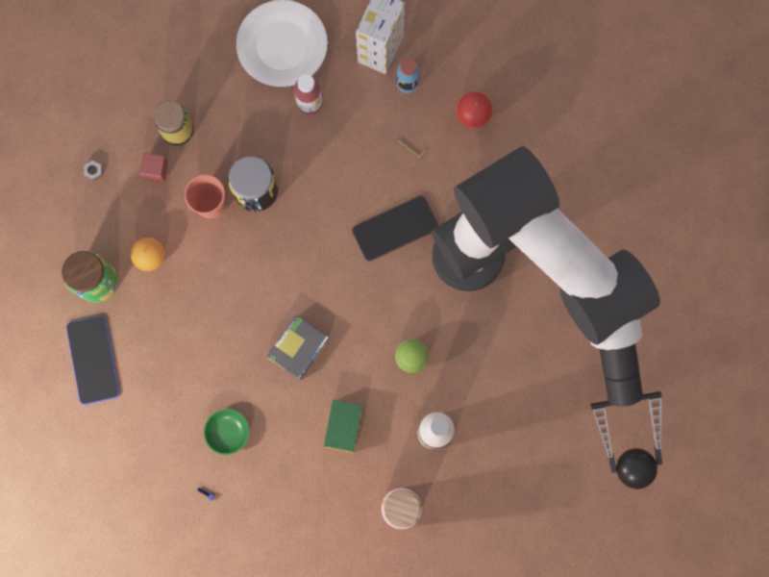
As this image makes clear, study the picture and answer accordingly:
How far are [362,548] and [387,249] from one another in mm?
560

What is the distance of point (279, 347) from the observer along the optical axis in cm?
222.3

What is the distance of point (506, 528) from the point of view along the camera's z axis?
2196 millimetres

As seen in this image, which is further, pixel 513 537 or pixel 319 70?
pixel 319 70

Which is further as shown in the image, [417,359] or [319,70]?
[319,70]

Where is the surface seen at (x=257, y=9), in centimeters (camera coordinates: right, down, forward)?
(-25.0, -54.9, 234.3)

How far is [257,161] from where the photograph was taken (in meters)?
2.201

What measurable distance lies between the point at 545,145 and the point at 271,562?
0.946 meters

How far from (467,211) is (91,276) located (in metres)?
0.789

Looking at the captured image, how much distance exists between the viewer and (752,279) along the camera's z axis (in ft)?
7.455

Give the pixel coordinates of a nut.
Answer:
(91, 165)

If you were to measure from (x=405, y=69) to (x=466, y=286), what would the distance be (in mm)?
423

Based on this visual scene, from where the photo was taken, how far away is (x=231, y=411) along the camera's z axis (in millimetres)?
2208

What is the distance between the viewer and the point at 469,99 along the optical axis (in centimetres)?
226.8

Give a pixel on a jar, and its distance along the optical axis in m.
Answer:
(401, 508), 2.077 m

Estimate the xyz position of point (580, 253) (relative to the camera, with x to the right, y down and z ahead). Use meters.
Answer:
(0.286, -0.051, 1.744)

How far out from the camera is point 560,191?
230.0 cm

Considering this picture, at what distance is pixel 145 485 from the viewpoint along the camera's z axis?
2.209m
